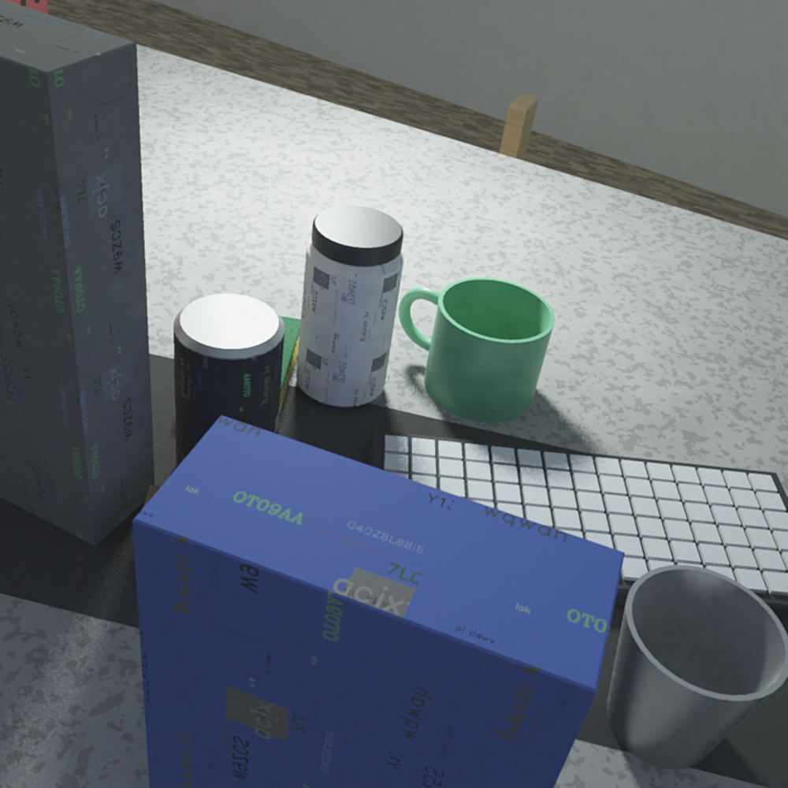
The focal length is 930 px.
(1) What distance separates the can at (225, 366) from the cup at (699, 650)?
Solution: Best guess: 312 mm.
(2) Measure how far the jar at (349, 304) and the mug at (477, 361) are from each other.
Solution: 106 mm
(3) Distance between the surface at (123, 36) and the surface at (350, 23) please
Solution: They're about 892 mm apart.
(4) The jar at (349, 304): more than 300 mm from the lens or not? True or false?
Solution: True.
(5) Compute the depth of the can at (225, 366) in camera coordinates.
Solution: About 536 mm from the camera.
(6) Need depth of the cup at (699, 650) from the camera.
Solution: Roughly 518 mm.
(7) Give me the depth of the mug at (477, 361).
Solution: I'd say 674 mm.
